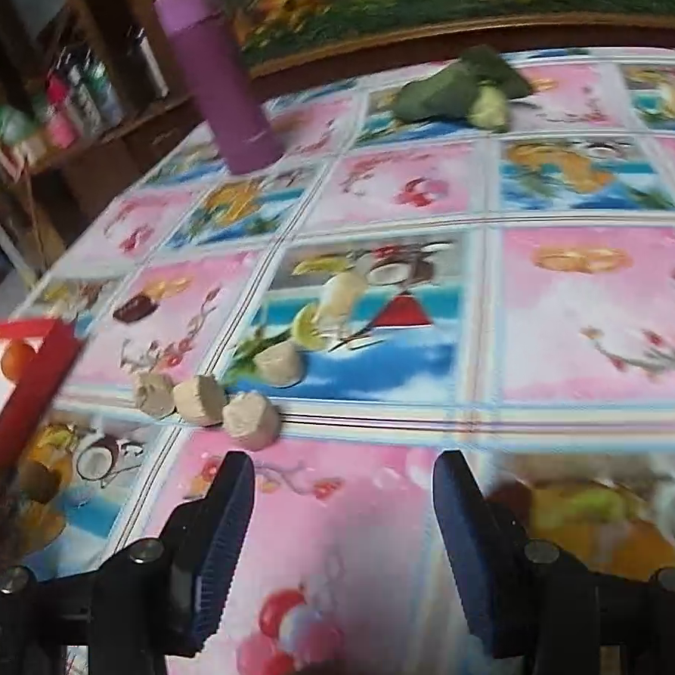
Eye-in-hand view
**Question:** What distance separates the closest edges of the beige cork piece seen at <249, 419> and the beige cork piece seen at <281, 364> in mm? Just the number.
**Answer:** 21

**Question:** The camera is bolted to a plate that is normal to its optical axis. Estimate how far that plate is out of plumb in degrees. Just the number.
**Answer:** 41

